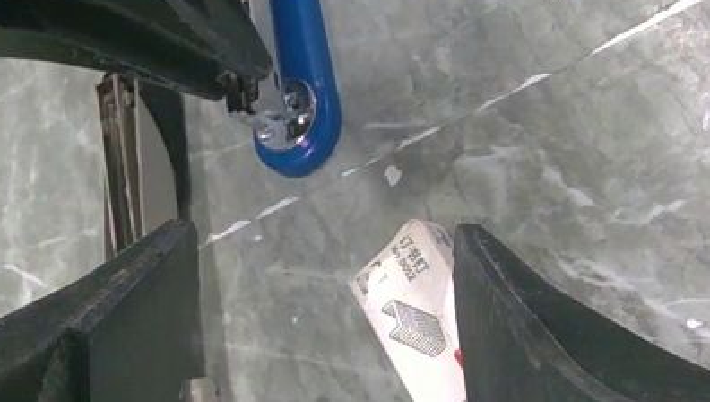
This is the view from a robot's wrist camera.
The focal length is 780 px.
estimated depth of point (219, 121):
323 mm
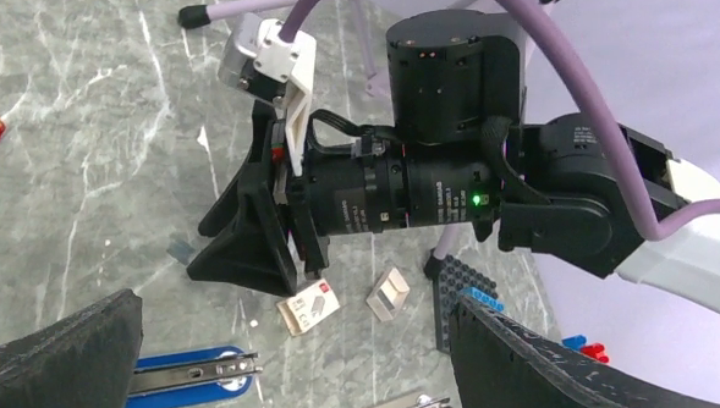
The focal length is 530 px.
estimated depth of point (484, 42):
260 mm
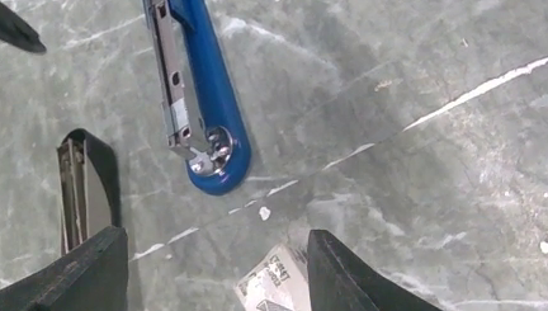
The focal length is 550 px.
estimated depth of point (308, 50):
291 mm
